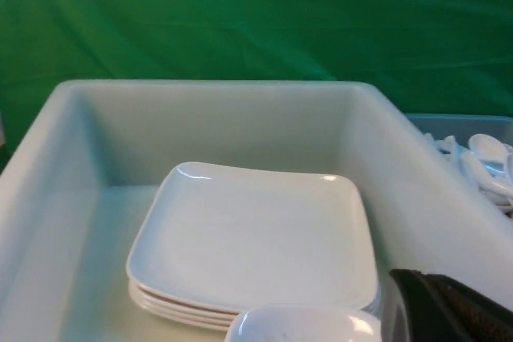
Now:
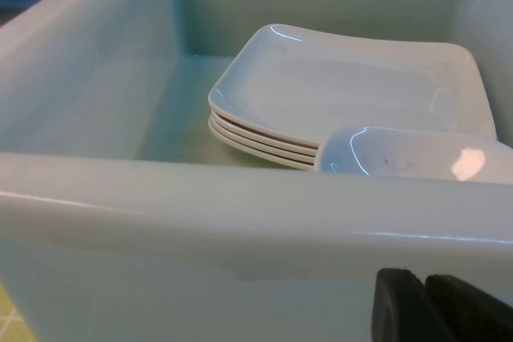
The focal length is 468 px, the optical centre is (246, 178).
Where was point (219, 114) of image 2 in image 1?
[137, 286]
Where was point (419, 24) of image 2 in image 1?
[314, 150]
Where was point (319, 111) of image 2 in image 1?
[230, 262]
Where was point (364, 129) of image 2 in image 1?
[265, 310]
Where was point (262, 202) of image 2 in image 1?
out of view
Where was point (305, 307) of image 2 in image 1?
out of view
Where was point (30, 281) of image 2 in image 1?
out of view
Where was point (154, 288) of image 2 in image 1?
out of view
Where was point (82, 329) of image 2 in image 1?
out of view
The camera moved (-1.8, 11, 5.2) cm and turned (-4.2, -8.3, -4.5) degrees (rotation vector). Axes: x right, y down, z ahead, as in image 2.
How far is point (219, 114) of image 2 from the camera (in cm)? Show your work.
Match in image 1: (137, 286)
Lens distortion: small
Without the rotation = (137, 286) rotated by (4.2, 8.3, 4.5) degrees = (201, 242)
Disparity in y = 242 - 114 = 128 px
Pixels from centre = 242 - 178 = 64 px
Depth = (focal length × move down - pixels from centre × move ahead) / disparity = (468 × 11 - 64 × 5.2) / 128 = (5148 - 332.8) / 128 = 4815.2 / 128 = 37.6 cm
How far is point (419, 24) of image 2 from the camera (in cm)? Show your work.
Match in image 1: (314, 150)
Lens distortion: small
Without the rotation = (314, 150) rotated by (4.2, 8.3, 4.5) degrees = (389, 122)
Disparity in y = 122 - 24 = 98 px
Pixels from centre = 122 - 178 = -56 px
Depth = (focal length × move down - pixels from centre × move ahead) / disparity = (468 × 11 - (-56) × 5.2) / 98 = (5148 - (-291.2)) / 98 = 5439.2 / 98 = 55.5 cm
